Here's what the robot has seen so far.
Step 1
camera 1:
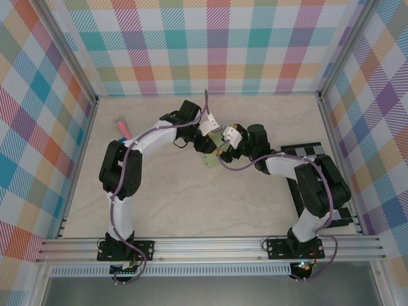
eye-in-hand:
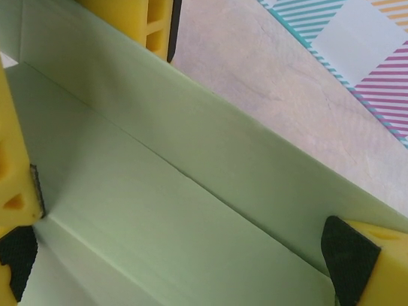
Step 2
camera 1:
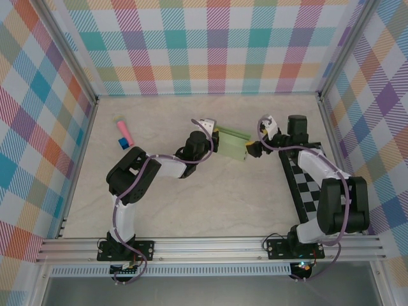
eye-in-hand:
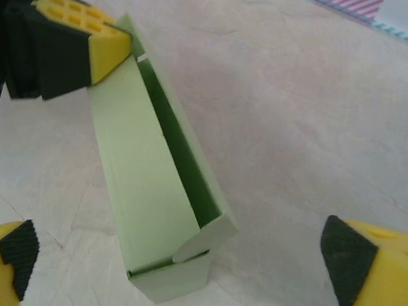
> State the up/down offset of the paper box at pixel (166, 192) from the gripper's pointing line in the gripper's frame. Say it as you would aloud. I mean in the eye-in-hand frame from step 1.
up by one centimetre
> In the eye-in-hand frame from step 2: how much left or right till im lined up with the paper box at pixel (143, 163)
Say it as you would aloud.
left by two centimetres
